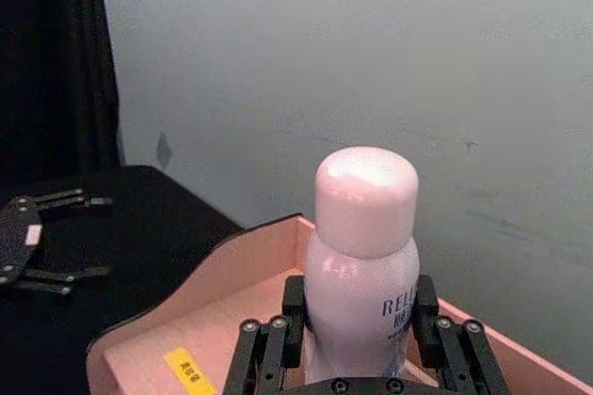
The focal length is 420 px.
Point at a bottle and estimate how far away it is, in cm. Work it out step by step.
Position in the image: (361, 270)
Endpoints: (305, 265), (418, 264)
Size in pixels = √((418 − 305)² + (265 − 264)²) = 113 px
True size ≈ 3.8 cm
Depth = focal length × true size / size in pixels = 420 × 3.8 / 113 = 14.1 cm
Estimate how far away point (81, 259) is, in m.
0.529
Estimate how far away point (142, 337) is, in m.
0.306
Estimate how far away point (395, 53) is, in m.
0.388
